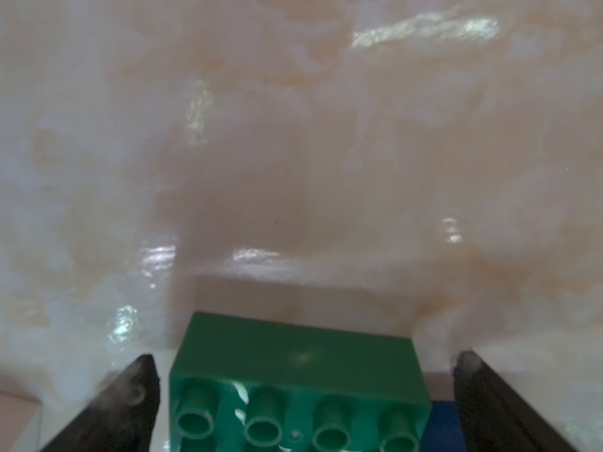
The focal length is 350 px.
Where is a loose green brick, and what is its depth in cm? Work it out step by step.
Position in the image: (298, 398)
Opposite edges: (169, 394), (426, 423)
Span in the image = sqrt((426 - 169)**2 + (423 - 394)**2) = 259 px
True span ~ 6.3 cm
Distance from the camera = focal length * true span / span in the image = 350 * 6.3 / 259 = 8.5 cm
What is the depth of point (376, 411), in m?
0.085
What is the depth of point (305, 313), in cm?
10.0
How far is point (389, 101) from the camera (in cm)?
7.9
